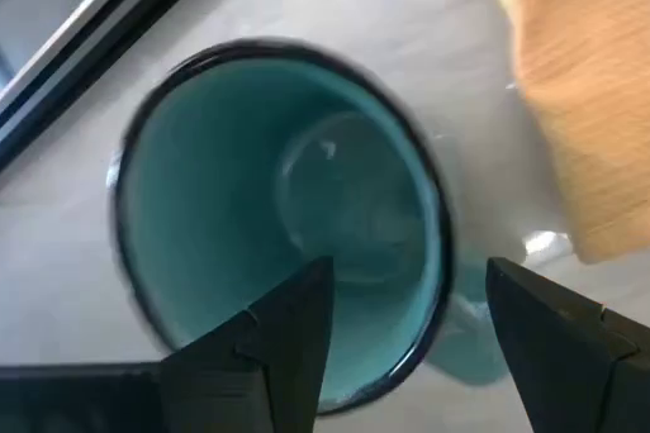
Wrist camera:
Is the gap between the fingertips and the handle located at (x=470, y=352) smaller than 200 millimeters?
Answer:
Yes.
